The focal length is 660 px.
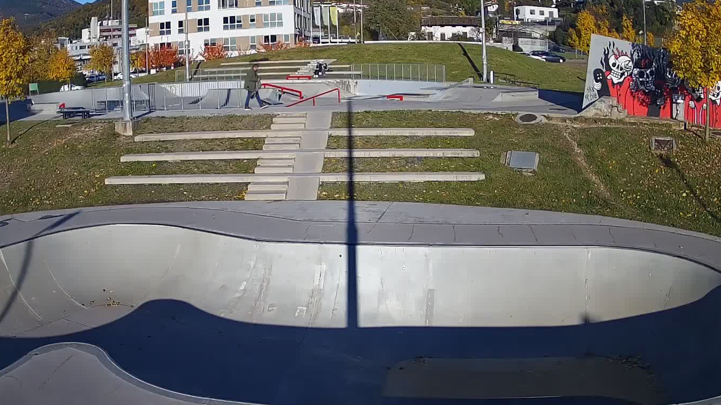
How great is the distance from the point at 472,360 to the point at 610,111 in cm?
1540

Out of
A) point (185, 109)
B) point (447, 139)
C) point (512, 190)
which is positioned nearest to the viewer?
point (512, 190)

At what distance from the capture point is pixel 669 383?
11093 millimetres

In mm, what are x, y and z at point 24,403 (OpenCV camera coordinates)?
(-4191, 2512, 8013)

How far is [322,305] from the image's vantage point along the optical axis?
13481 millimetres

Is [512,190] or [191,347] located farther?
[512,190]

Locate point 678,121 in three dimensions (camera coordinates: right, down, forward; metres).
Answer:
(11.04, -2.84, 23.96)

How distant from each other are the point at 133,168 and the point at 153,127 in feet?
13.0

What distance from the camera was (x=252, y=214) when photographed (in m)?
17.6

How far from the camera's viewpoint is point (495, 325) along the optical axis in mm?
13142

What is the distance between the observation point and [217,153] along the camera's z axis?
21962 mm

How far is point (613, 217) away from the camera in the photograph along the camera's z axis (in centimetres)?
1752

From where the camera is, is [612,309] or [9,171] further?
[9,171]

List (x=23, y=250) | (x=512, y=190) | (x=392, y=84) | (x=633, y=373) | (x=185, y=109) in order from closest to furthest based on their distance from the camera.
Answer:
(x=633, y=373), (x=23, y=250), (x=512, y=190), (x=185, y=109), (x=392, y=84)

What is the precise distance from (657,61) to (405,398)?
19010 mm

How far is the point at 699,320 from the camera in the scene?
1215 cm

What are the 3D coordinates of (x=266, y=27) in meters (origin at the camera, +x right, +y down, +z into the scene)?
(-9.36, -17.34, 64.97)

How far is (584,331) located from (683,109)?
14522 mm

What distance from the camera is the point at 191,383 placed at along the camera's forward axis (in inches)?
424

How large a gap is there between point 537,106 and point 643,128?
596 centimetres

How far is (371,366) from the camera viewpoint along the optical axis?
11.7 m

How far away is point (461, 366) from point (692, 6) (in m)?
16.6
